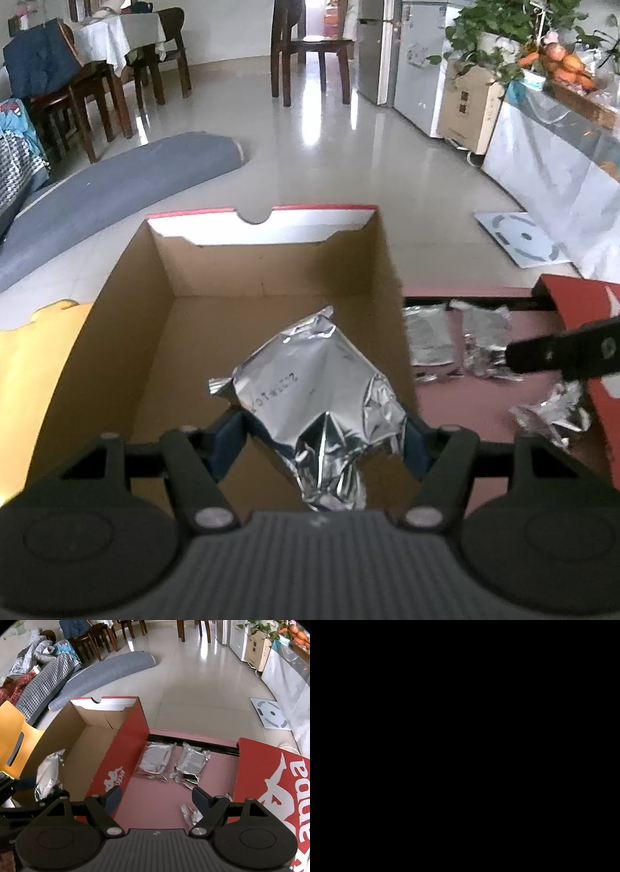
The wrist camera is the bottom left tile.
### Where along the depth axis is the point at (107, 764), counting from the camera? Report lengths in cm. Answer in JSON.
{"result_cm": 21.7}

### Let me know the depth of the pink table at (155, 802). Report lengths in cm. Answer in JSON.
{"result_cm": 27.7}

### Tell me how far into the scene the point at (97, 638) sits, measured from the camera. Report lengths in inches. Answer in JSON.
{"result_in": 66.0}

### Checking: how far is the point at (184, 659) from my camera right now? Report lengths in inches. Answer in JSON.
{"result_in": 44.0}

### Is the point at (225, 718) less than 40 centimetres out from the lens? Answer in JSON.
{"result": false}

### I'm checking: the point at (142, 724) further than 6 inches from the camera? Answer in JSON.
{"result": true}

